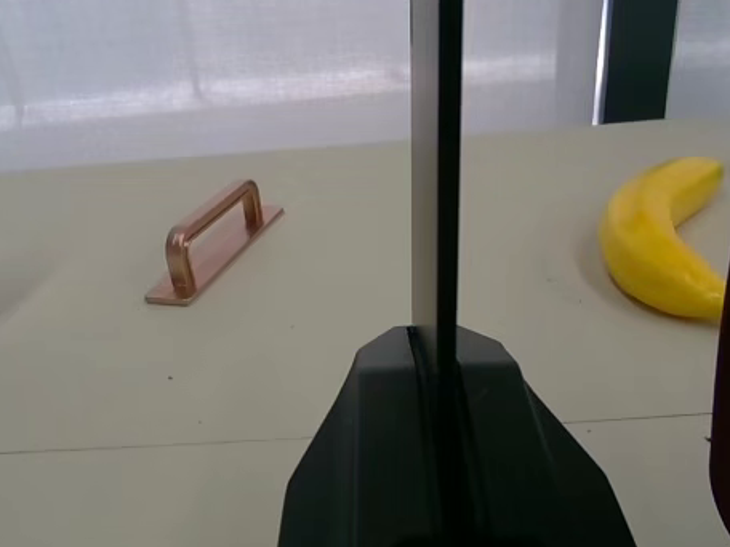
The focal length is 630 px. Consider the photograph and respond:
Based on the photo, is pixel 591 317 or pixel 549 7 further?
pixel 549 7

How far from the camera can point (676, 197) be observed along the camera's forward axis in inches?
13.15

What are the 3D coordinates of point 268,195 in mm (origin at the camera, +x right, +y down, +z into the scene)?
(-72, -58, 475)

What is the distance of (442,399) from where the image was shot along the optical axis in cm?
7.2

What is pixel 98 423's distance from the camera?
0.825 feet

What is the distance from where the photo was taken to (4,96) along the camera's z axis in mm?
727

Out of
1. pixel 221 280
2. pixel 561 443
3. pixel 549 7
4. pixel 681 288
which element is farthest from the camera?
pixel 549 7

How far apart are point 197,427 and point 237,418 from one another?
0.051 ft

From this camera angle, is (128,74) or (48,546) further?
(128,74)

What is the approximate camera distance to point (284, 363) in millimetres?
276

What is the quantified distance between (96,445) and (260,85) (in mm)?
549

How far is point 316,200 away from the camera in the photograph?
453 millimetres

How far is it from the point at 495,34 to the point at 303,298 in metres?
0.48

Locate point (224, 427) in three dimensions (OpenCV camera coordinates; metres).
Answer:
(-0.054, 0.059, 0.242)

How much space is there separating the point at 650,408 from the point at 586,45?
1.865 feet

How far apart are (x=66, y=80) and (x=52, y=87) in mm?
20

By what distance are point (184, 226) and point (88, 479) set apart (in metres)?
0.16

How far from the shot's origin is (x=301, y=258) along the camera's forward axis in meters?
0.37

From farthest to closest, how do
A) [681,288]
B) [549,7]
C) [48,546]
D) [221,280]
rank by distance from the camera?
[549,7] > [221,280] > [681,288] > [48,546]

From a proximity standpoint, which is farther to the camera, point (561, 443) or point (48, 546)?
point (48, 546)

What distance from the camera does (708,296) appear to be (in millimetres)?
257

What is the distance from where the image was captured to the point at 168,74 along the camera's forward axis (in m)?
0.71

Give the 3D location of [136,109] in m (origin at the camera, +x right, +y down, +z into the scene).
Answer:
(-0.261, -0.187, 0.729)
